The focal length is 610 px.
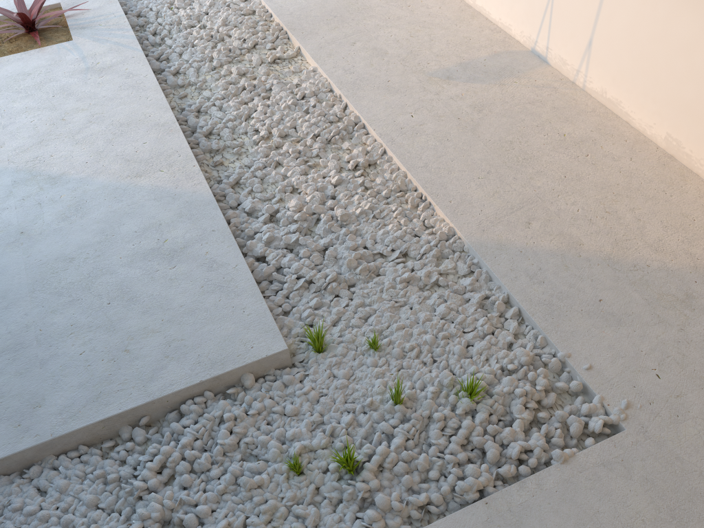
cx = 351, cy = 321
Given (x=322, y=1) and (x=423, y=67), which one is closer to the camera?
(x=423, y=67)

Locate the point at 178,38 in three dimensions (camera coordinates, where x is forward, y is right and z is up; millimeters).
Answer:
(3619, -1035, 1688)

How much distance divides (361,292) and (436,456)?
27.9 inches

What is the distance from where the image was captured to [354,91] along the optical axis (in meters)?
3.11

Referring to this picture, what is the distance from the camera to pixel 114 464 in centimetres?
187

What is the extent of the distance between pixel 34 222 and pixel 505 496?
210 centimetres

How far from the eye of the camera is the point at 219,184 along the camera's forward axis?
2747mm

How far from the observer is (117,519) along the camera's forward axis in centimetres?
177

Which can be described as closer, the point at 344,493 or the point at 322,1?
the point at 344,493

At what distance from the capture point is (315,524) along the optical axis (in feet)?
5.74

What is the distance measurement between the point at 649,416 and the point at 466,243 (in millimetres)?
925

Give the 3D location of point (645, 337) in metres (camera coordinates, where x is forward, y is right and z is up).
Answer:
(2.06, 1.00, -0.06)

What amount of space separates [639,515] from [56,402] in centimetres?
177

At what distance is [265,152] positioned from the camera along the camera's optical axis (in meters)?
2.86

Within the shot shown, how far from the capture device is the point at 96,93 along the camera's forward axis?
3087mm

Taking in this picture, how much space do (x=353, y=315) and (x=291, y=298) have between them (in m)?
0.25

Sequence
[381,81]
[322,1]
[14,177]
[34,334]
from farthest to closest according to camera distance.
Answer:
1. [322,1]
2. [381,81]
3. [14,177]
4. [34,334]

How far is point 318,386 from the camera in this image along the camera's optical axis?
2014mm

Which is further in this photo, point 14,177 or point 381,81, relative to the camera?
point 381,81

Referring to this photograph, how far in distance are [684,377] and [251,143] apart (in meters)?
2.12

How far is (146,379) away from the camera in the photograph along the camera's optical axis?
1.97m

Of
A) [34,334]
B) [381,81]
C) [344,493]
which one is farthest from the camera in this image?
[381,81]

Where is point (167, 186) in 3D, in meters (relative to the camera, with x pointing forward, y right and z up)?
(2.59, -0.79, 0.57)
